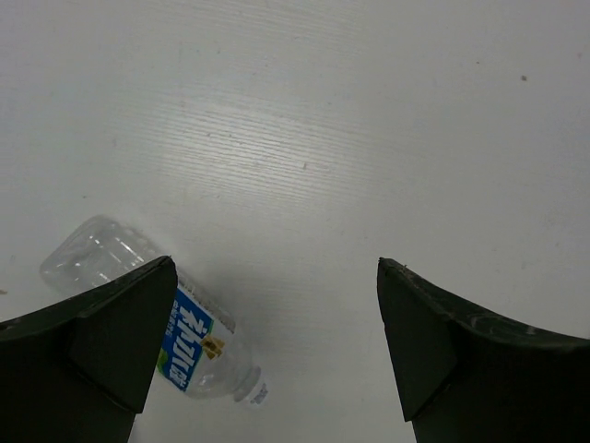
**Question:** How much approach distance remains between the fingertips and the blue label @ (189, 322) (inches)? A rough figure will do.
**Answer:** 1

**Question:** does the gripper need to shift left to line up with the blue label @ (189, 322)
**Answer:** Yes.

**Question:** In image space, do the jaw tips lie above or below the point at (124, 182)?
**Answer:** Below.

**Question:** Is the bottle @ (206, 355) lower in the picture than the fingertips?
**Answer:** Yes.

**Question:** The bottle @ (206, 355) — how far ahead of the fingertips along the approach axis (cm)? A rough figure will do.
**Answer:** 1

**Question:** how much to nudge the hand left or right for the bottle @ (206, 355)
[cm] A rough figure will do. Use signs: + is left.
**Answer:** 5

